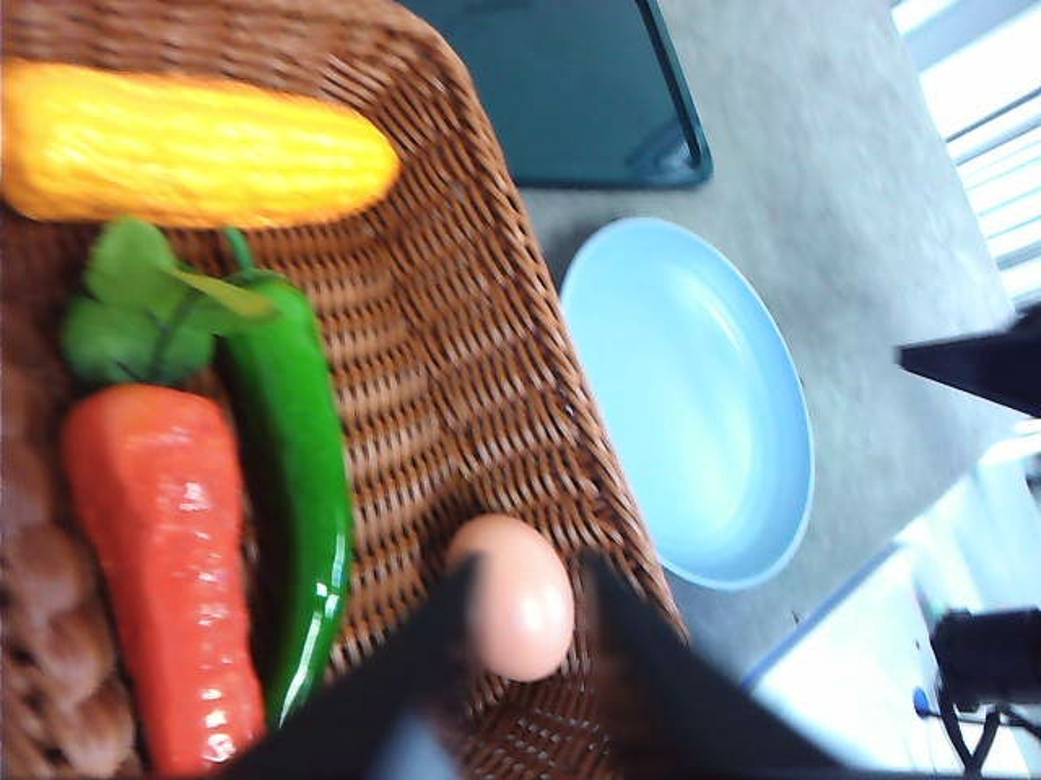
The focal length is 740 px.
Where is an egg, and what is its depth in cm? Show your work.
Pixel: (522, 602)
Endpoints: (491, 514), (539, 678)
Size in the image = √((539 - 491)² + (678 - 514)²) = 171 px
Physical size ≈ 5.9 cm
Depth = focal length · physical size / size in the image = 740 · 5.9 / 171 = 25.5 cm
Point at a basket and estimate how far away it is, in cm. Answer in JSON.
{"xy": [467, 410], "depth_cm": 29.7}
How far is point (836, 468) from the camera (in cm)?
51.1
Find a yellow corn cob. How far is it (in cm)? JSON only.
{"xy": [103, 145], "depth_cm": 20.0}
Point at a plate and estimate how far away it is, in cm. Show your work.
Pixel: (685, 356)
Endpoints: (632, 219), (769, 575)
Size in the image = √((769 - 632)² + (575 - 219)²) = 381 px
Physical size ≈ 20.7 cm
Depth = focal length · physical size / size in the image = 740 · 20.7 / 381 = 40.2 cm
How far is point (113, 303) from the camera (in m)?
0.192
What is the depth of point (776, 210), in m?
0.568
